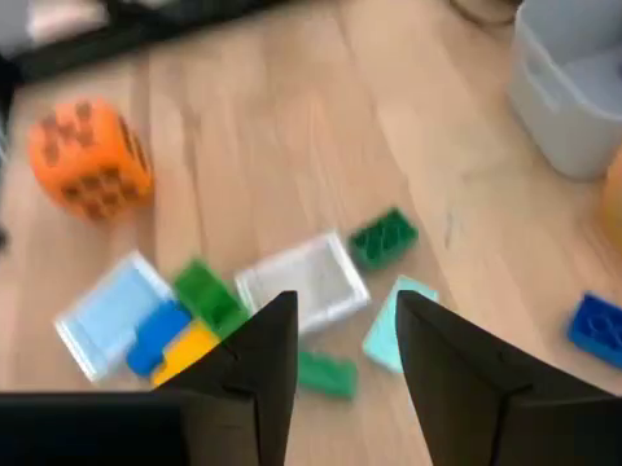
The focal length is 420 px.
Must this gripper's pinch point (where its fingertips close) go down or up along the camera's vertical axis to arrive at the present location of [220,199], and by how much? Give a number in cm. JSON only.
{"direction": "up", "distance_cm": 5.1}

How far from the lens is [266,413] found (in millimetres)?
65

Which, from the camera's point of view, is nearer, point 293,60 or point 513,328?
point 513,328

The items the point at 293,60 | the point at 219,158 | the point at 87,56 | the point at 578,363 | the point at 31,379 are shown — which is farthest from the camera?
the point at 87,56

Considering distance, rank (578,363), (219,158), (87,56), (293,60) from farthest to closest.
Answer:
1. (87,56)
2. (293,60)
3. (219,158)
4. (578,363)

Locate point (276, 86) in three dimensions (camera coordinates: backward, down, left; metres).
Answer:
(-0.458, -0.161, 0.038)

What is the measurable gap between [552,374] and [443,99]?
0.389 meters

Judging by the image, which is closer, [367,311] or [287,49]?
[367,311]

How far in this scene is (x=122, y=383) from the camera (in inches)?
12.93

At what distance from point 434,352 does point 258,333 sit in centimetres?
3.4

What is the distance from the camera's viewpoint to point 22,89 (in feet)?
1.750

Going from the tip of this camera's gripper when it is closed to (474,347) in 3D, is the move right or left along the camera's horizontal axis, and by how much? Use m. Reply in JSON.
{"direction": "right", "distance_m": 0.019}

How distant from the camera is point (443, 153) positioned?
14.96 inches

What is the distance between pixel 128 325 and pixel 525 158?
1.182ft

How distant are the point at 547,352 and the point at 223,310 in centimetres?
23.1

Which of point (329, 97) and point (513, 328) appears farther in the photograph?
point (329, 97)

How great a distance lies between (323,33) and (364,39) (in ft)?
0.169

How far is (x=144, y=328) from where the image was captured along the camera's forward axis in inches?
12.40

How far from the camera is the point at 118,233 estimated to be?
40.0cm

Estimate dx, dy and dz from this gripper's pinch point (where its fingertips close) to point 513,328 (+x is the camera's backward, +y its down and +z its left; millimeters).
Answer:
(-190, 49, -136)

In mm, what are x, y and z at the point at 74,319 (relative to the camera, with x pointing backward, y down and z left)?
(-343, 72, 197)

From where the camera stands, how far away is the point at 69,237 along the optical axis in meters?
0.409

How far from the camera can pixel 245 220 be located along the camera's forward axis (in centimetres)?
38.2

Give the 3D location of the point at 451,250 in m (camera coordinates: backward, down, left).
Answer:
(-0.335, 0.014, -0.112)

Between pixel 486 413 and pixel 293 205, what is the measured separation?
326 mm

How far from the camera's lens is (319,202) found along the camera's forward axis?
37.8cm

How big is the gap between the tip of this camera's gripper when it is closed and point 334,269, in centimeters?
21.6
